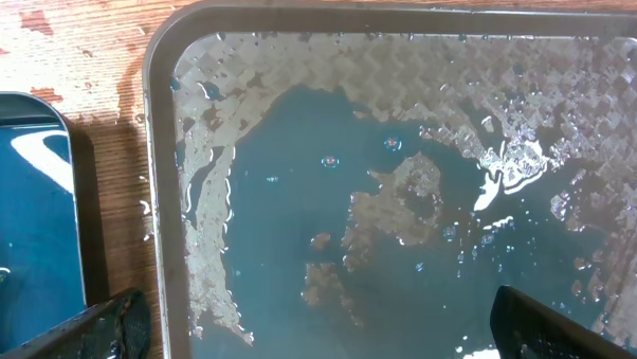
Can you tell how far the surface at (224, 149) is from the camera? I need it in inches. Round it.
~9 in.
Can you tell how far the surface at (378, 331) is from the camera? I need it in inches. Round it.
~9 in.
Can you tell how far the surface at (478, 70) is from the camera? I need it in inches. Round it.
~10 in.
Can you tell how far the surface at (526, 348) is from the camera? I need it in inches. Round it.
~3 in.
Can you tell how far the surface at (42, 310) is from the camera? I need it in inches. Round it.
~8 in.
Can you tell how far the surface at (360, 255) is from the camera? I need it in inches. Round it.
~9 in.
